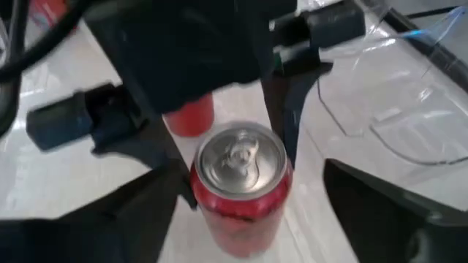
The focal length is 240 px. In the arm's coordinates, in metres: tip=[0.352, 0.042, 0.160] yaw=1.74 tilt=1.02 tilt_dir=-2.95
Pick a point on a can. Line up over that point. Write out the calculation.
Can: pixel (241, 172)
Spot straight below the gripper: (255, 194)
Offset right in the picture ≈ -0.008 m
Offset up in the picture ≈ 0.014 m
Picture right, in the arm's axes = (cos(yaw), sin(yaw)) = (cos(1.74), sin(1.74)) = (-0.168, 0.986)
Picture up, in the arm's axes = (-sin(yaw), cos(yaw)) = (-0.986, -0.168)
Move = offset right × picture right + offset up × picture up = -0.008 × (-0.168, 0.986) + 0.014 × (-0.986, -0.168) = (-0.012, -0.010) m
New position = tip + move = (0.352, 0.042) + (-0.012, -0.010) = (0.340, 0.032) m
Length of the move = √((-0.012)² + (-0.010)²) = 0.016 m
Already lined up (within 0.02 m)? 0.016 < 0.02, so yes
